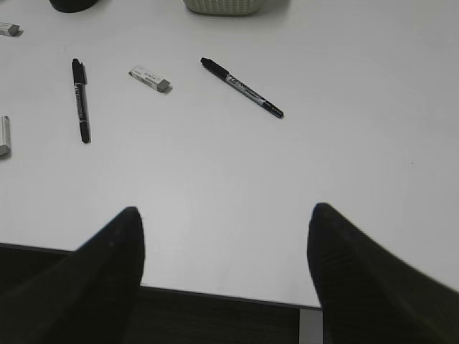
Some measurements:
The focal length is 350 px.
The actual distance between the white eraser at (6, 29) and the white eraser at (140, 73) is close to 0.227m.
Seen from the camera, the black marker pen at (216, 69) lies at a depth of 0.461m.
